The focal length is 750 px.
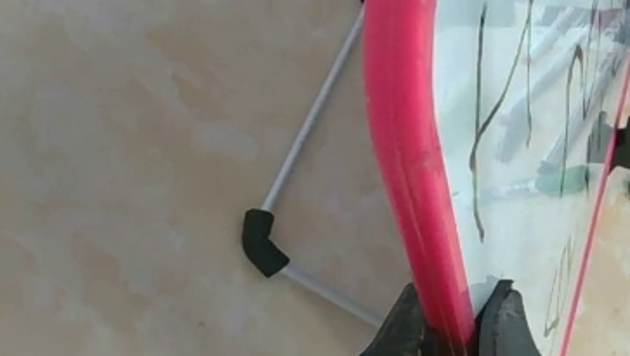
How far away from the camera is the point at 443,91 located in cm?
9.1

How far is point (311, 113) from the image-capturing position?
0.321m

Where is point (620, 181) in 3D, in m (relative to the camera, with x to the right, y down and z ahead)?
(0.174, 0.001, 0.406)

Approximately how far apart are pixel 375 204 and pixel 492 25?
219mm

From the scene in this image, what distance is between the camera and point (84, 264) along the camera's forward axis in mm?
262

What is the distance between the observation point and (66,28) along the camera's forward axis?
288 mm

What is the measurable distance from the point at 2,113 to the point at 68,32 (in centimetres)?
3.9

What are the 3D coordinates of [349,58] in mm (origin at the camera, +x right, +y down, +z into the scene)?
(17, -53, 340)

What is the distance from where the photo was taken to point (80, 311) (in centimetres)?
25.7

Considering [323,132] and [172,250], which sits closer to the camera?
[172,250]

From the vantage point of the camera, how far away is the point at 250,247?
11.24 inches

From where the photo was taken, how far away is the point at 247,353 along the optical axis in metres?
0.276

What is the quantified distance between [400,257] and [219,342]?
0.282 ft

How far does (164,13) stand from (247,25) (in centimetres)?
3.4

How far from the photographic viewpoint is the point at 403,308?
130 mm

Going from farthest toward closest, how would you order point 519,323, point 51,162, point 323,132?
point 323,132
point 51,162
point 519,323

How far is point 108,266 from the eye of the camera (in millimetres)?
265

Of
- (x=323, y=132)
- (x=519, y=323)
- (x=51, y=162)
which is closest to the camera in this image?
(x=519, y=323)

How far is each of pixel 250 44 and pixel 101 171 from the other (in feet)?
0.274

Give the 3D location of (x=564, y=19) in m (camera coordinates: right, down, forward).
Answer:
(0.053, -0.034, 0.155)

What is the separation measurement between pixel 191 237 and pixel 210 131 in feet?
0.141

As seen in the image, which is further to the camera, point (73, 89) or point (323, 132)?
point (323, 132)

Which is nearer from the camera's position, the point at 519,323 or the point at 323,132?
the point at 519,323
